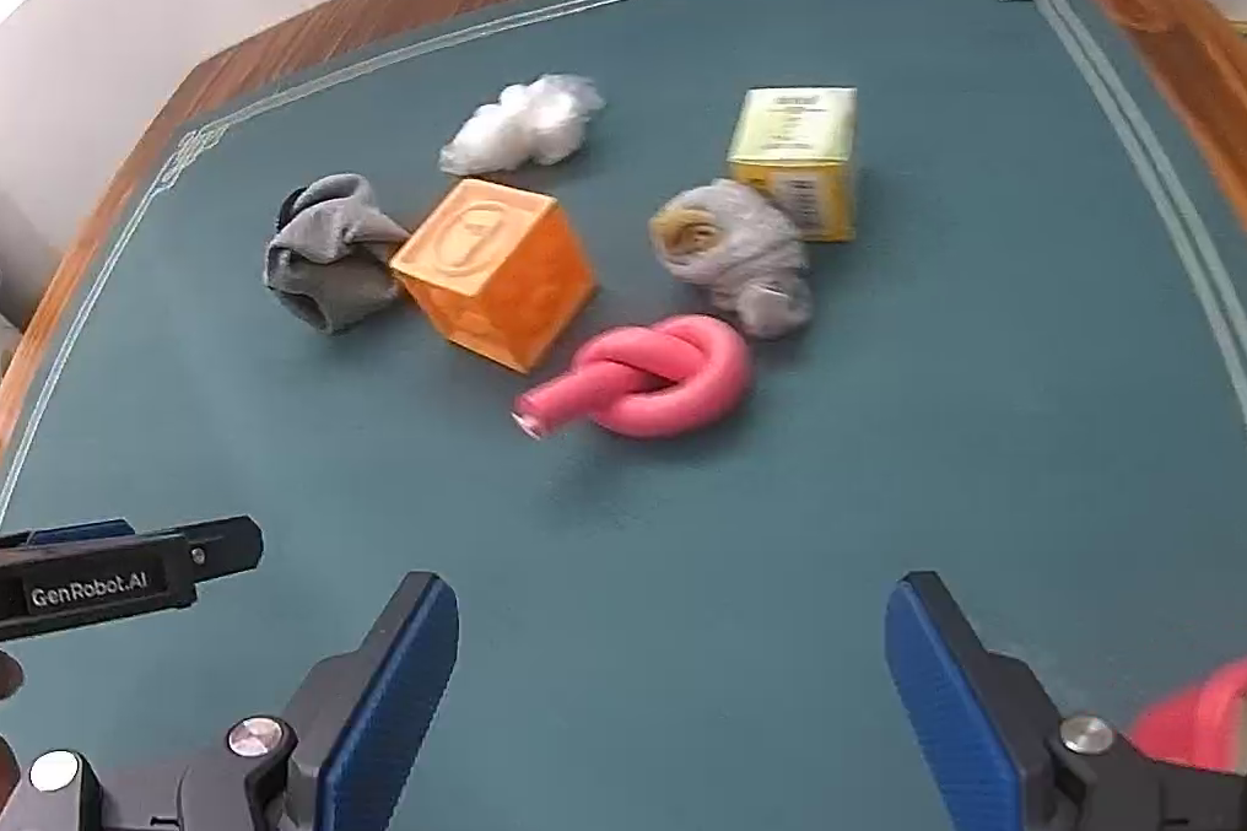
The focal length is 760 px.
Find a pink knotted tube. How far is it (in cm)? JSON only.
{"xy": [652, 382], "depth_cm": 28.0}
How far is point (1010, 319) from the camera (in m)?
0.270
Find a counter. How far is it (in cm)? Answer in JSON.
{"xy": [809, 717], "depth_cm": 21.2}
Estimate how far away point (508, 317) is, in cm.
29.3
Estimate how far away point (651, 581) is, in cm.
25.0
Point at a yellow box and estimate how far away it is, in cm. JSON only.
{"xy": [797, 158], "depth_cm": 28.0}
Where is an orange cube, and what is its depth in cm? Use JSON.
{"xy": [498, 271], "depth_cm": 27.9}
